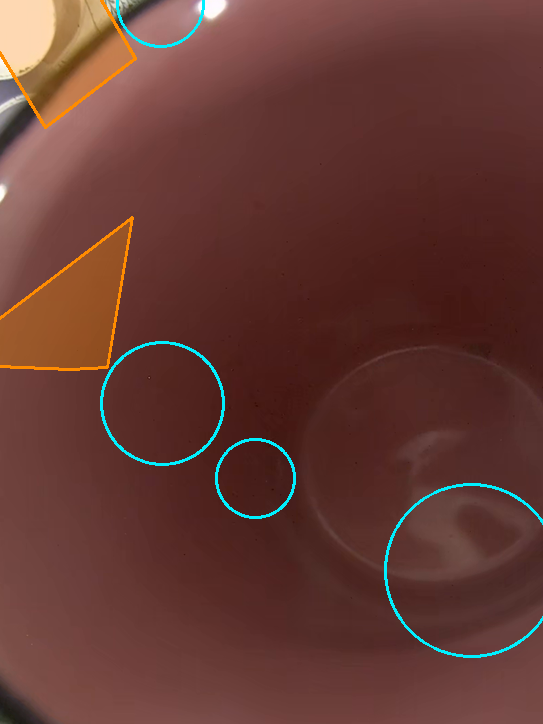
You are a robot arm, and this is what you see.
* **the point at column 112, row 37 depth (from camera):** 56mm
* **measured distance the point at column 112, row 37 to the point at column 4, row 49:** 234mm
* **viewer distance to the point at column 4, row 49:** 239mm
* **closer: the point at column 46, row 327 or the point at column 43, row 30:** the point at column 46, row 327
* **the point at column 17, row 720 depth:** 41mm
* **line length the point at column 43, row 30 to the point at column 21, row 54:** 15mm
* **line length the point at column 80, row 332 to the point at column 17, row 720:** 44mm
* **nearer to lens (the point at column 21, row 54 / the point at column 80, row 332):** the point at column 80, row 332
